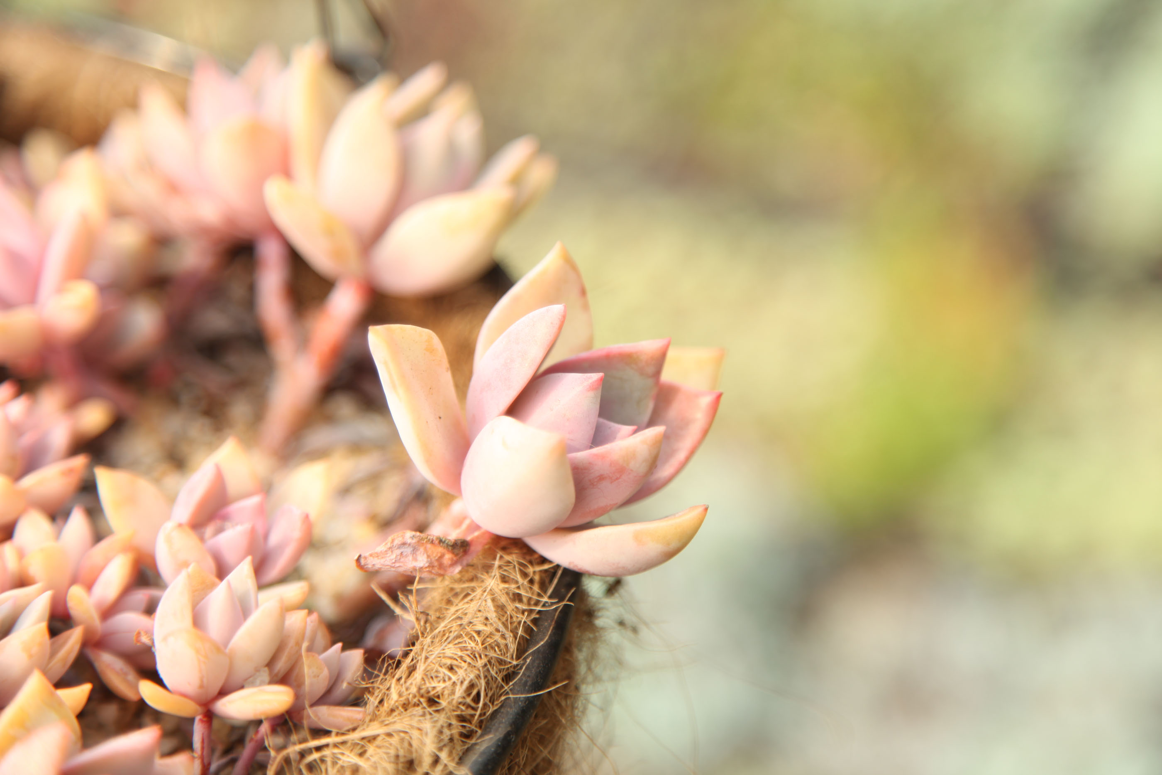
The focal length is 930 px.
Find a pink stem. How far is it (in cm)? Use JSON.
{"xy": [314, 361], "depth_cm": 17.0}
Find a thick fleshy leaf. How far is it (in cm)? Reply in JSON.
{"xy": [619, 545], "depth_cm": 12.1}
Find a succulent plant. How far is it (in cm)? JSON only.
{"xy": [378, 211], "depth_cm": 15.2}
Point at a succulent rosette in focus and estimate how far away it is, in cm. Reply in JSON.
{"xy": [552, 425], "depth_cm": 12.2}
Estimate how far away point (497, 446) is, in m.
0.12
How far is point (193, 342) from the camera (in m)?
0.19
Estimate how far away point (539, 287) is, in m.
0.13
